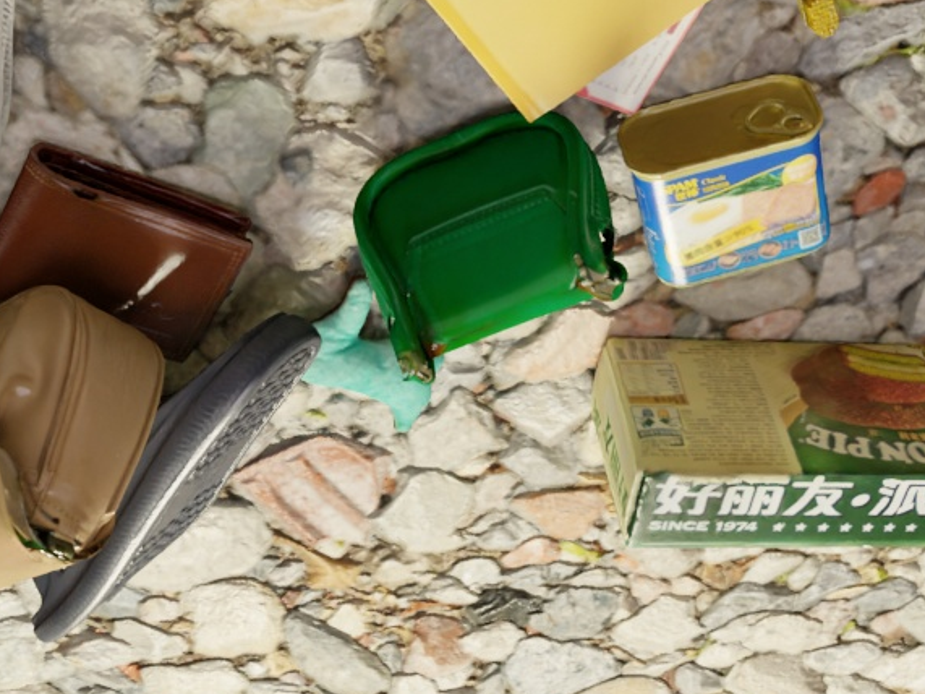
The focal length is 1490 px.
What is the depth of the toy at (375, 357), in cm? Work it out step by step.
Edge pixels: (315, 324), (432, 385)
Physical size parallel to the image plane ≈ 7.4 cm
Apparent size = √((432 − 315)² + (385 − 324)²) = 132 px
Distance = focal length × physical size ÷ apparent size = 1490 × 7.4 ÷ 132 = 83.5 cm
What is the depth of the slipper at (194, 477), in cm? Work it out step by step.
Edge pixels: (286, 315), (51, 641)
Physical size parallel to the image plane ≈ 22.4 cm
Apparent size = √((286 − 51)² + (641 − 315)²) = 402 px
Distance = focal length × physical size ÷ apparent size = 1490 × 22.4 ÷ 402 = 83.0 cm
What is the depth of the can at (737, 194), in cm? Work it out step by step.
Edge pixels: (625, 166), (822, 113)
Physical size parallel to the image plane ≈ 10.6 cm
Apparent size = √((822 − 625)² + (166 − 113)²) = 204 px
Distance = focal length × physical size ÷ apparent size = 1490 × 10.6 ÷ 204 = 77.4 cm
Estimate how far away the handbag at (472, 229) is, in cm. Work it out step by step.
Edge pixels: (370, 286), (605, 182)
Physical size parallel to the image plane ≈ 12.9 cm
Apparent size = √((605 − 370)² + (286 − 182)²) = 257 px
Distance = focal length × physical size ÷ apparent size = 1490 × 12.9 ÷ 257 = 74.8 cm
